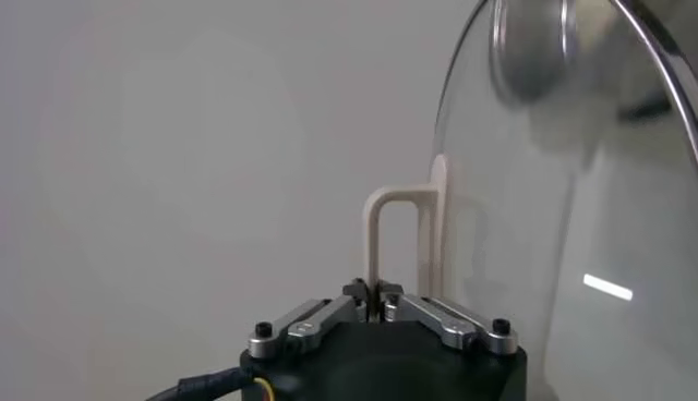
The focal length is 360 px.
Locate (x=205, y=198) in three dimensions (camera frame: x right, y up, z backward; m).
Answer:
(-0.254, 0.009, -0.618)

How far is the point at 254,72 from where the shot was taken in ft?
1.875

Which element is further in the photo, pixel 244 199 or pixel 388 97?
pixel 244 199

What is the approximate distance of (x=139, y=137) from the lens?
1.972 feet

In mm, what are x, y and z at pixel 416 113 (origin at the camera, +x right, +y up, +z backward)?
(100, 142, -566)

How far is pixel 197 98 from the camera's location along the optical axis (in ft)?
1.917

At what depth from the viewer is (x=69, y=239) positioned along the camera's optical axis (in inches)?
25.40

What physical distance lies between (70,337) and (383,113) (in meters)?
0.731

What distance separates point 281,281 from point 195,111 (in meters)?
0.323

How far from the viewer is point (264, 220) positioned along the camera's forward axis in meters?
0.620

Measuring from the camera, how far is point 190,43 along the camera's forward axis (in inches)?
22.38

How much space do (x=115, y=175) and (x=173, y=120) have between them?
0.147 m

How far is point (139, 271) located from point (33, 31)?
0.426 meters

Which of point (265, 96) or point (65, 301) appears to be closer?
point (265, 96)

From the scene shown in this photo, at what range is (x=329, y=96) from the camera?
1.873 feet

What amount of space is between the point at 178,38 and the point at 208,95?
0.098m

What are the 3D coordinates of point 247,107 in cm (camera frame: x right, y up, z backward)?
(-17.2, 15.7, -58.3)

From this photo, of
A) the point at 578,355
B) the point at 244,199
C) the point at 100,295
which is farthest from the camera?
the point at 100,295

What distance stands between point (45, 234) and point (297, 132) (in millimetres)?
502

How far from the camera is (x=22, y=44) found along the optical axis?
57.3 cm

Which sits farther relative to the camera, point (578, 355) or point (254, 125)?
point (254, 125)

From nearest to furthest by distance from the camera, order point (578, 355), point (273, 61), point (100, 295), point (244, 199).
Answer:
point (578, 355) → point (273, 61) → point (244, 199) → point (100, 295)

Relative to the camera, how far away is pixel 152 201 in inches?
24.54
